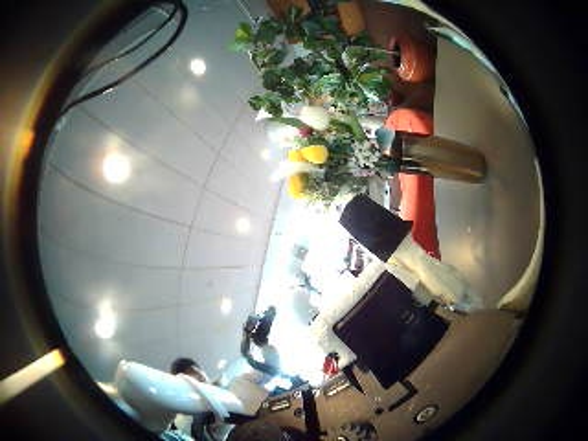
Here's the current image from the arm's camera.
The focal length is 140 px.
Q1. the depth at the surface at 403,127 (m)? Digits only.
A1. 1.19

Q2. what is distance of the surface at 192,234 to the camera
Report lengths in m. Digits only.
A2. 1.79

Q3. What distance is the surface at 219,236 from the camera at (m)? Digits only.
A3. 2.30

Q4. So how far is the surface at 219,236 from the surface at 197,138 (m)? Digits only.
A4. 1.66

